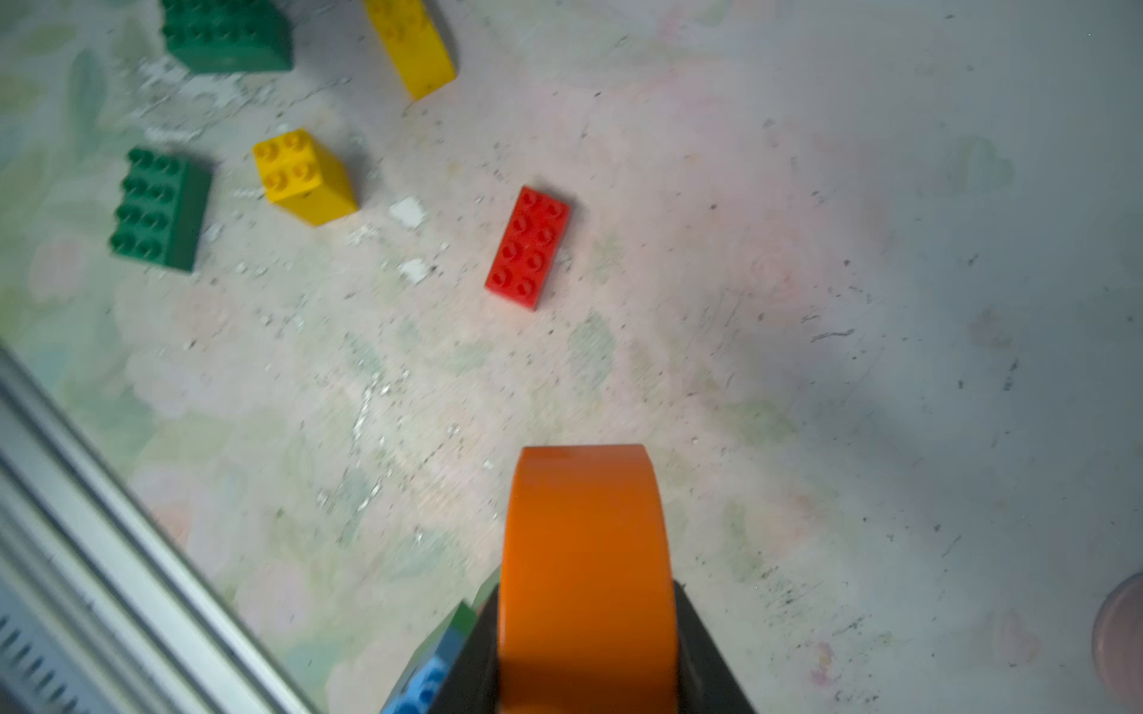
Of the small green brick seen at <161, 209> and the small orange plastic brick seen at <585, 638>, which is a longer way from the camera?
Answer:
The small green brick.
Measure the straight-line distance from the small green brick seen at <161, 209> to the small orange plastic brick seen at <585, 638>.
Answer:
About 33.8 cm.
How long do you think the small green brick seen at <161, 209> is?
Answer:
About 6.2 cm.
